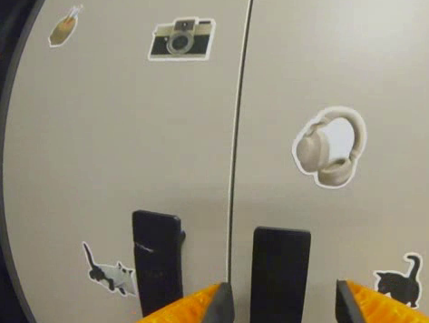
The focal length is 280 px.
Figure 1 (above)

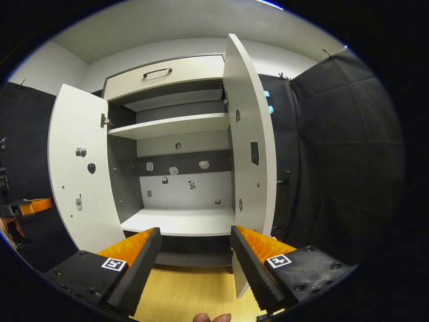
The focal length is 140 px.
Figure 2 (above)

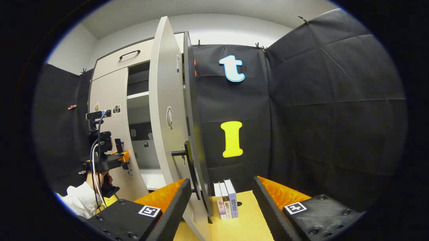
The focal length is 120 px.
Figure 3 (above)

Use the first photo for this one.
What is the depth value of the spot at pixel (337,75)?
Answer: ~14.4 centimetres
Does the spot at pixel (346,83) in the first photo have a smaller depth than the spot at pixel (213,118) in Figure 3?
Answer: Yes
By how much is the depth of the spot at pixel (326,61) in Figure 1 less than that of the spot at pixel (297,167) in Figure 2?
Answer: 38.6 centimetres
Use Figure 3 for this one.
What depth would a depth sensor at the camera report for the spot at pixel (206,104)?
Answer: ~53.7 centimetres
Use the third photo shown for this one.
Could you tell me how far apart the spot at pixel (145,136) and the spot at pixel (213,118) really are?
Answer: ~33.9 centimetres
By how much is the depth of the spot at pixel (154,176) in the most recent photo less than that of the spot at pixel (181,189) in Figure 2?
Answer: 11.7 centimetres
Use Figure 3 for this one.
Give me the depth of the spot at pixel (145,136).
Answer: ~49.2 centimetres
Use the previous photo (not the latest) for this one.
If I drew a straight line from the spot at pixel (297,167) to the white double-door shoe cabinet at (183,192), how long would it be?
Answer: ~52.8 centimetres
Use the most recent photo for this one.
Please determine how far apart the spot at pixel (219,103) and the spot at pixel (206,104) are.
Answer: ~5.9 centimetres
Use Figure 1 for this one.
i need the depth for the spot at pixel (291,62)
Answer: ~15.2 centimetres
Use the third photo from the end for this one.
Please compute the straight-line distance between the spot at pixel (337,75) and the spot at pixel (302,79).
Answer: ~2.2 centimetres
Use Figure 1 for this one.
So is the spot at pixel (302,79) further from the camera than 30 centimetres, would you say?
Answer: No
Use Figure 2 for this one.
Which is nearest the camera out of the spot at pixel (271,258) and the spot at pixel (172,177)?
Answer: The spot at pixel (271,258)
